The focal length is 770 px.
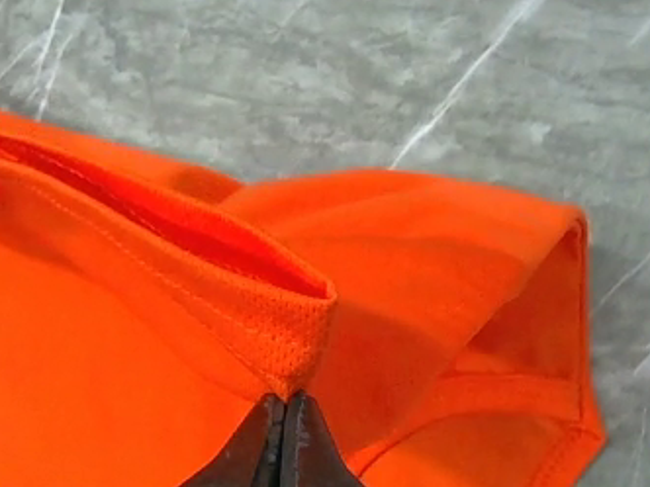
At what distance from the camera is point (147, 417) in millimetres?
297

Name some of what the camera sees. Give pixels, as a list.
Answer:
- sleeve [496,323]

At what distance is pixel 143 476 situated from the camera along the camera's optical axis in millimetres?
294

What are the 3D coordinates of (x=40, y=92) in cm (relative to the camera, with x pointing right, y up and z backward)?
(-12.7, 6.7, -34.9)

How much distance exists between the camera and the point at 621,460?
26.3cm

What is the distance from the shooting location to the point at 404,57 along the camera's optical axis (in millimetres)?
316

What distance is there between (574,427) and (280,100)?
17.2cm

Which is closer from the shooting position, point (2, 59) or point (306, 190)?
point (306, 190)

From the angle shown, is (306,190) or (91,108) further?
(91,108)

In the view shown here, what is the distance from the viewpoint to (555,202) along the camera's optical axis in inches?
11.34

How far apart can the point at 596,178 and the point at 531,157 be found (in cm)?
2.5

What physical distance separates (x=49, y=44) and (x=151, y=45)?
5.0 centimetres

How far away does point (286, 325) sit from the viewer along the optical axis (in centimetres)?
16.4

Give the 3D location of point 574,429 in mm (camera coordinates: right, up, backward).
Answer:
(87, -65, -264)

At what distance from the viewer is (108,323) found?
12.19 inches

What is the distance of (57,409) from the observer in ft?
1.01

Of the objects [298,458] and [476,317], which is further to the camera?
[476,317]

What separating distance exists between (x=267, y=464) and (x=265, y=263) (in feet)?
0.23
